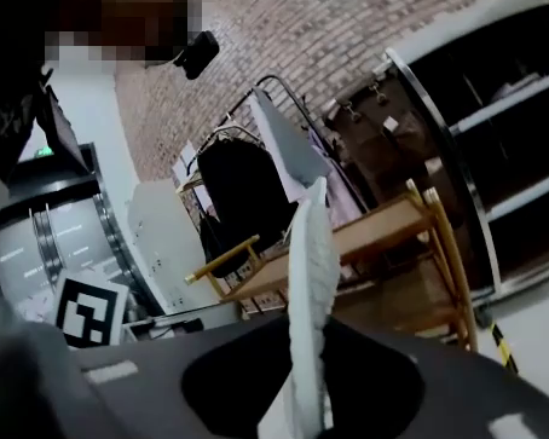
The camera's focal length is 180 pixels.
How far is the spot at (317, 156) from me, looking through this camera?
approximately 2.0 feet
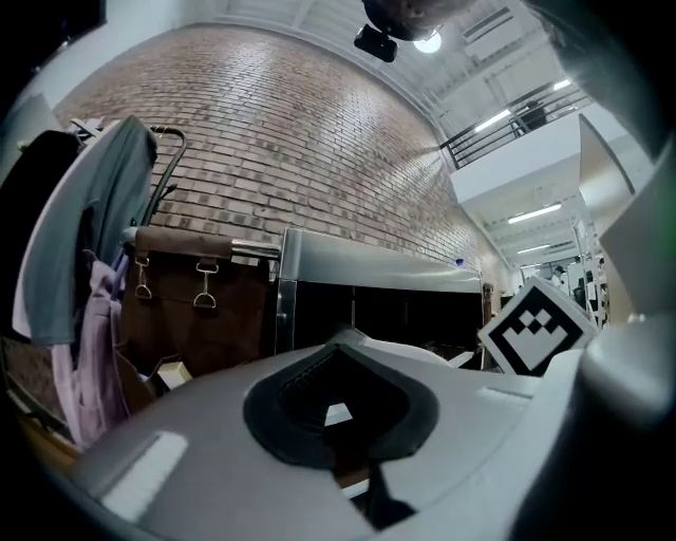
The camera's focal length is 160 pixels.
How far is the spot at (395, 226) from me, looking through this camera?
approximately 3.6 feet
